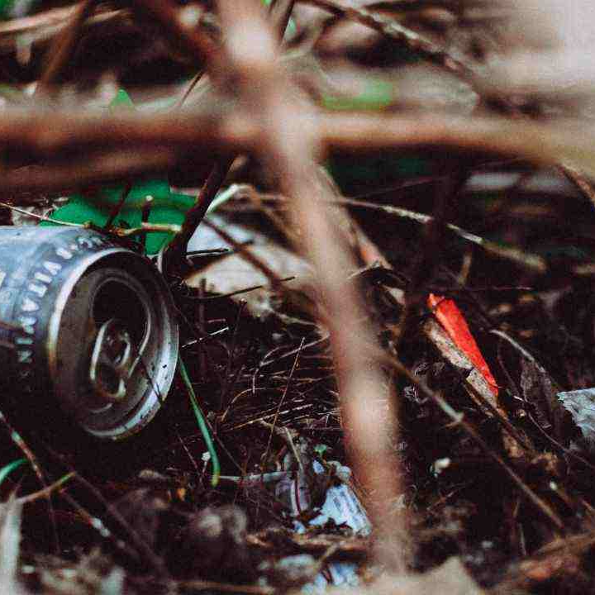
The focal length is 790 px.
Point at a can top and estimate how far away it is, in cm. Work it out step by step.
Location: (112, 345)
Opposite edges: (108, 437), (116, 247)
Apparent size = √((116 - 108)² + (437 - 247)²) = 190 px
Actual size ≈ 5.5 cm
Distance = focal length × actual size / apparent size = 790 × 5.5 / 190 = 22.9 cm
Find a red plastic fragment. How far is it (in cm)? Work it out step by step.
Location: (460, 335)
Opposite edges: (433, 293), (497, 392)
Apparent size = √((497 - 433)² + (392 - 293)²) = 118 px
Actual size ≈ 4.1 cm
Distance = focal length × actual size / apparent size = 790 × 4.1 / 118 = 27.4 cm
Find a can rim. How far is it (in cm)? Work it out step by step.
Location: (164, 342)
Opposite edges: (105, 249), (145, 425)
Apparent size = √((145 - 105)² + (425 - 249)²) = 180 px
Actual size ≈ 5.4 cm
Distance = focal length × actual size / apparent size = 790 × 5.4 / 180 = 23.7 cm
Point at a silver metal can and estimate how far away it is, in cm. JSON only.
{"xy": [59, 321], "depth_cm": 20.5}
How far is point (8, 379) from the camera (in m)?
0.20
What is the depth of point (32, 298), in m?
0.21
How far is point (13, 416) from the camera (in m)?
0.21
